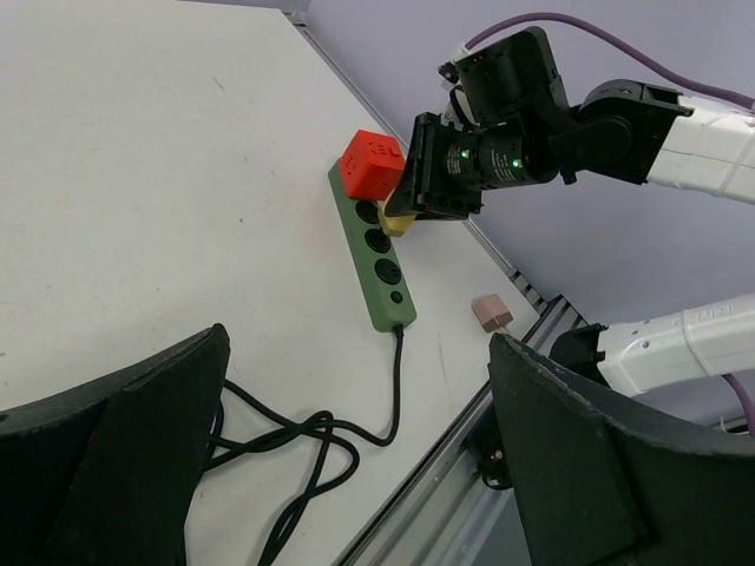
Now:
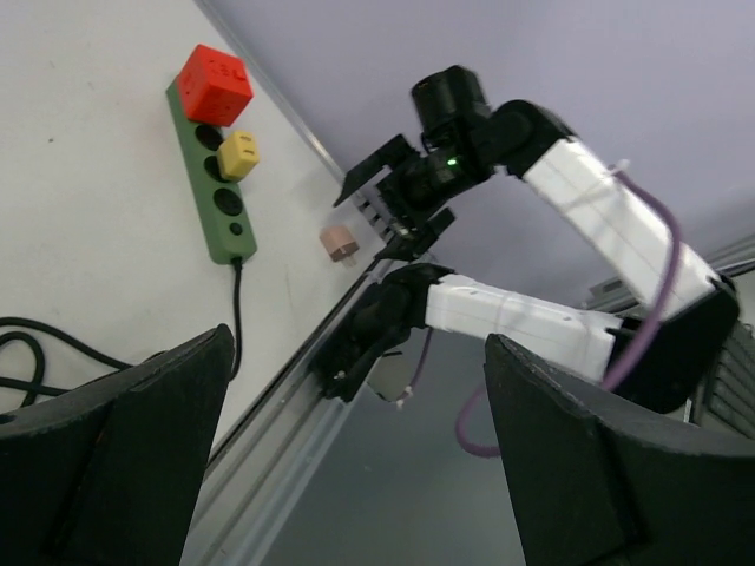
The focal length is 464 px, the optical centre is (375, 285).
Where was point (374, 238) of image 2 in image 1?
[527, 309]
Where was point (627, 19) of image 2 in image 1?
out of view
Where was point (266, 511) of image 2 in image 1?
out of view
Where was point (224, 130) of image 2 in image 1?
[380, 203]
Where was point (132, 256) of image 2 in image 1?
[300, 321]
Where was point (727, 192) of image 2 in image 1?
out of view
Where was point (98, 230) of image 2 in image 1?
[273, 297]
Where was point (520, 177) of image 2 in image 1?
moved
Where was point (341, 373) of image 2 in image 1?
[498, 453]
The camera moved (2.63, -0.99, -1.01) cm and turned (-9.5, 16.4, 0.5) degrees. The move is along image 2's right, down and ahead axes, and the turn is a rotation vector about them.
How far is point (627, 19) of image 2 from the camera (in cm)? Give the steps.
Same point in image 1: out of view, so can't triangulate
Estimated depth ≈ 57.6 cm
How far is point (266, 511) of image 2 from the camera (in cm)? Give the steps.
Same point in image 1: out of view, so can't triangulate
Estimated depth ≈ 43.5 cm
